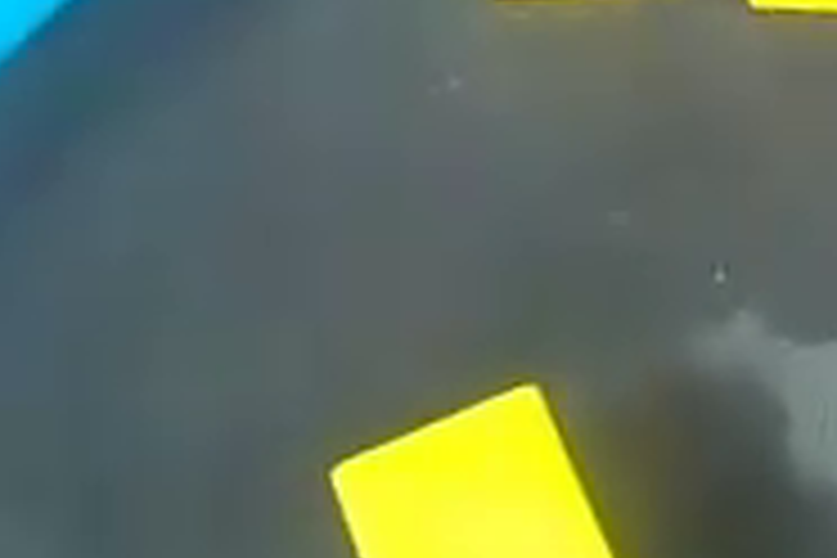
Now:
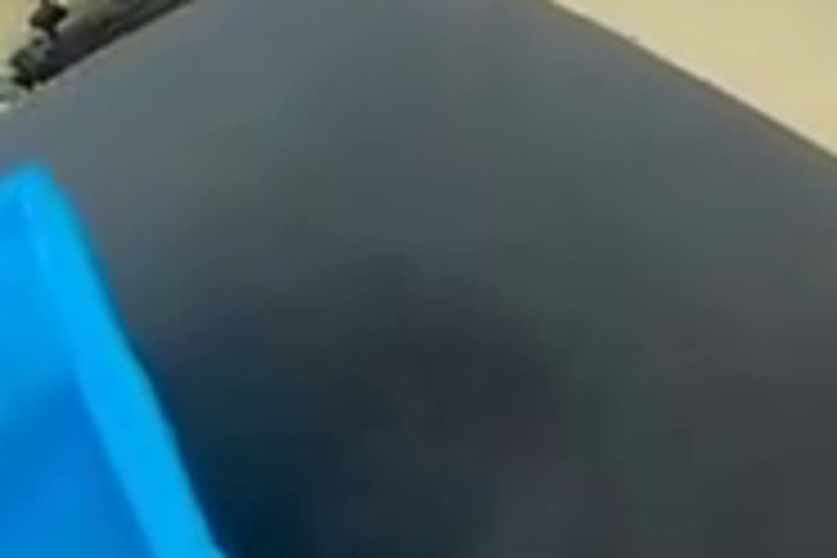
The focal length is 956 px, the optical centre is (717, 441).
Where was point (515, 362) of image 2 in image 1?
out of view
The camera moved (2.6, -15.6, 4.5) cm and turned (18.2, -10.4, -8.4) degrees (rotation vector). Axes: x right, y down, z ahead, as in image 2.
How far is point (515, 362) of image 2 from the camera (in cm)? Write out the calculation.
In image 1: out of view, so can't triangulate
Depth ≈ 25.4 cm
